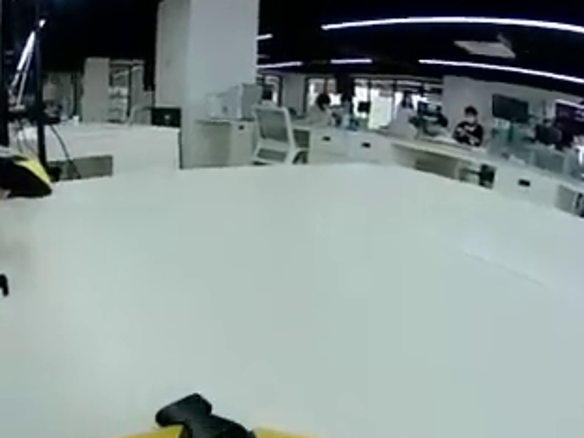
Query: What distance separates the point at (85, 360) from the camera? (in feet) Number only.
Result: 0.5
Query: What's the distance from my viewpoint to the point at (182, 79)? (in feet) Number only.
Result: 14.9
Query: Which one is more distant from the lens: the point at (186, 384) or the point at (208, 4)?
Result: point at (208, 4)
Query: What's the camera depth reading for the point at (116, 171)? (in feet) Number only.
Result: 6.4
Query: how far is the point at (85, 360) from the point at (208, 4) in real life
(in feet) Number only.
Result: 17.0
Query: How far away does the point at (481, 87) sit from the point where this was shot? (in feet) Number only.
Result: 16.2
